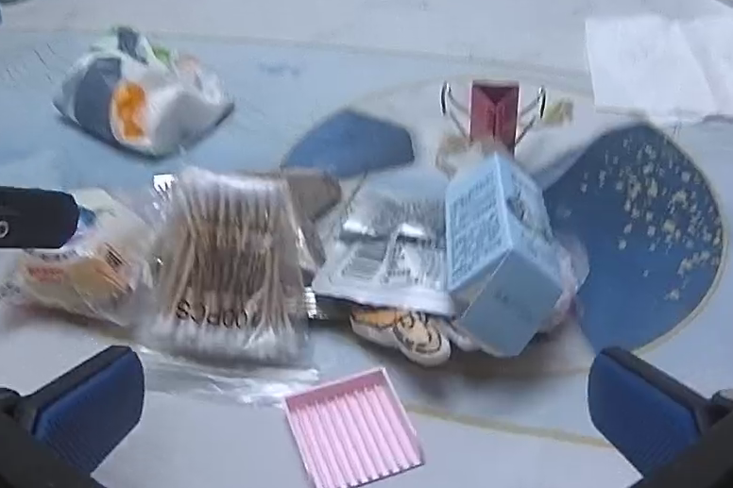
(1) In camera-relative terms, what left/right, up/down and forward/back movement carries the pink card @ (352, 430) to the position of the light blue box @ (497, 253)?
Solution: right by 52 millimetres; up by 69 millimetres; back by 10 millimetres
(2) is the pink card too wide for a gripper opening of 70 millimetres? Yes or no?
Solution: no
(3) If the robot picked up the red binder clip, would it need to carry it left or right to reach the pink card?
Solution: left
(4) To reach the red binder clip in this image, which way should the pink card go vertically?
Solution: up
